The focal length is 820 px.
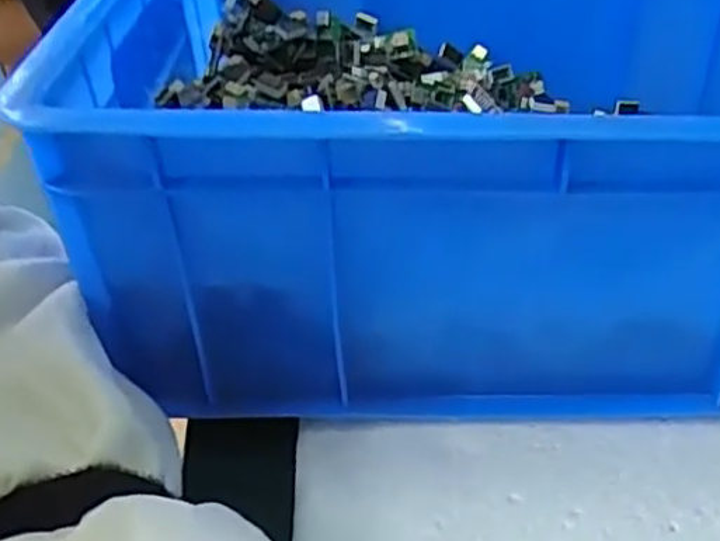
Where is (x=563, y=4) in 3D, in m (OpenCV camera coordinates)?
(0.115, -0.145, 0.472)

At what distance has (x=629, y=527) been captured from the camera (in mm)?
274

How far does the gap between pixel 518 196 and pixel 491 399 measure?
96 mm

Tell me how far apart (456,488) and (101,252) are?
0.147 meters

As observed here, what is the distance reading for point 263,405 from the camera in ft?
1.049

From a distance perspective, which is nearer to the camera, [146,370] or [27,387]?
[27,387]

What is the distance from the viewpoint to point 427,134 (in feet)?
0.794

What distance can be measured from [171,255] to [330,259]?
0.052m

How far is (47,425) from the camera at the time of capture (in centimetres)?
25.2

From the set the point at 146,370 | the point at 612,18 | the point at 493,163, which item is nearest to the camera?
the point at 493,163

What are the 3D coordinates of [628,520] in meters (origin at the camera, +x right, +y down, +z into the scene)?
(0.096, 0.090, 0.276)

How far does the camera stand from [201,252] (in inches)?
11.32

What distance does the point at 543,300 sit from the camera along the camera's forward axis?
0.295 metres

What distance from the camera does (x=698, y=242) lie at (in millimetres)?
268

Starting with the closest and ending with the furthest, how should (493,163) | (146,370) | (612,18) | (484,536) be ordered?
(493,163) < (484,536) < (146,370) < (612,18)

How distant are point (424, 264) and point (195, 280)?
3.12 inches

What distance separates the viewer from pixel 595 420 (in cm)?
31.3

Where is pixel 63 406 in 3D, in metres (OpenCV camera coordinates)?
(-0.088, 0.042, 0.256)

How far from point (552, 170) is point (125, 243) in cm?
14.1

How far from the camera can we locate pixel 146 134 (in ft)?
0.828

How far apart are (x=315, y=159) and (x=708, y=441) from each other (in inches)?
7.32

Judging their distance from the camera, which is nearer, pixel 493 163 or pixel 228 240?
pixel 493 163

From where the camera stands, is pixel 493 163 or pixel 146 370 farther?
pixel 146 370
